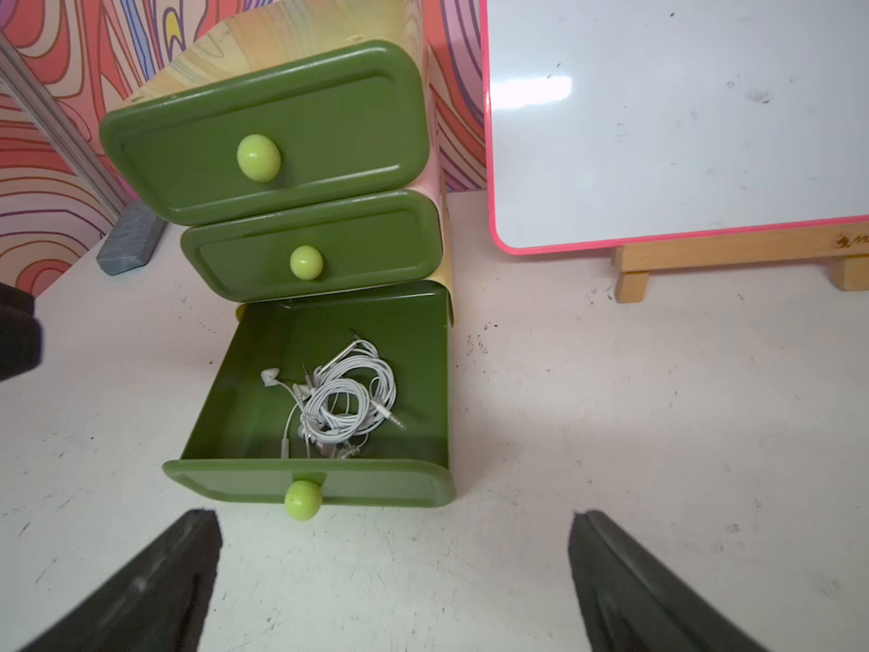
Lining the jaws up with the bare wood stand at (732, 246) requires a translation of 0.26 m to the right and 0.01 m up.
Depth-wise, along the approach, the pulled-out bottom green plastic drawer at (231, 466) lies in front of the fingers by 0.12 m.
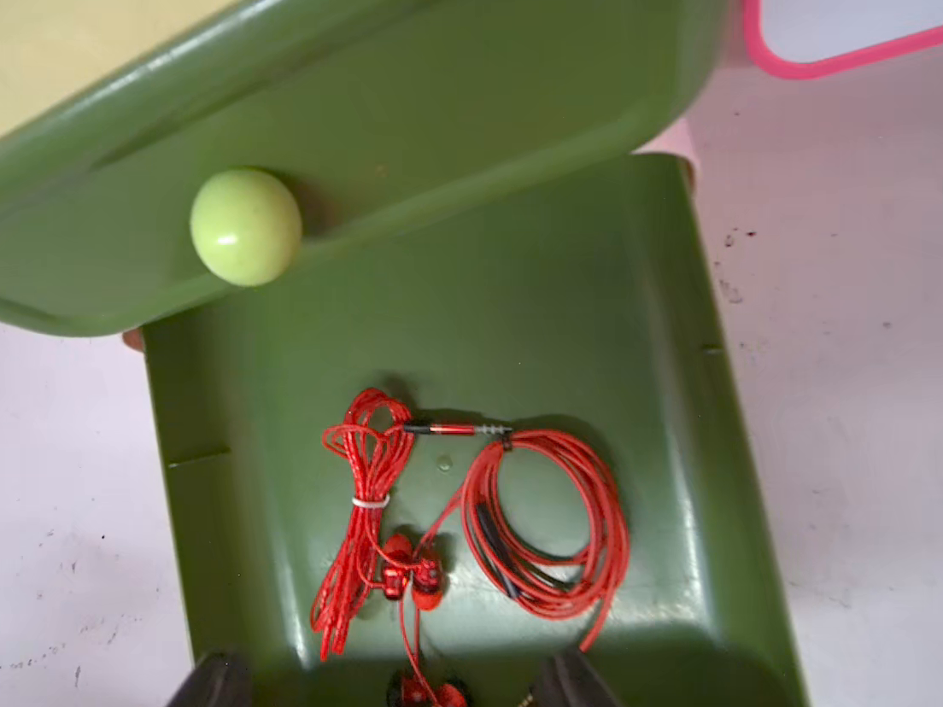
Lining the jaws up with the pale green knob at (244, 209) requires a translation of 0.03 m to the left and 0.06 m up.
Depth-wise, along the approach, the pale green knob at (244, 209) lies in front of the fingers by 0.06 m.
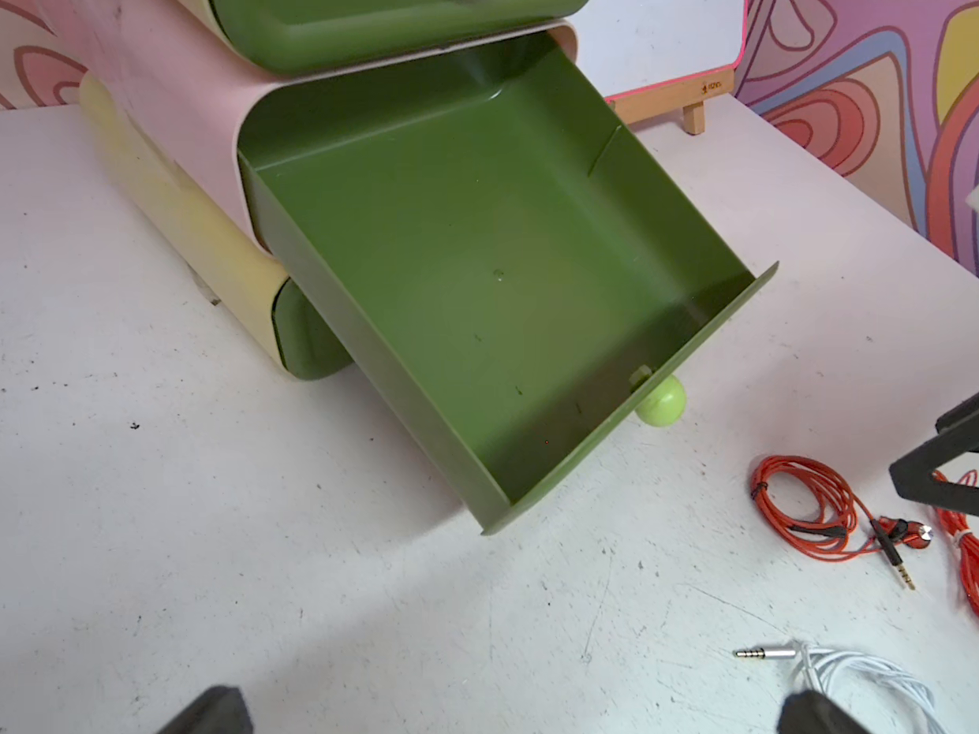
Lining the jaws up with the pulled-out green drawer at (510, 266) requires a translation of 0.01 m to the left and 0.03 m up.
Depth-wise, along the approach, the pulled-out green drawer at (510, 266) lies in front of the fingers by 0.22 m.
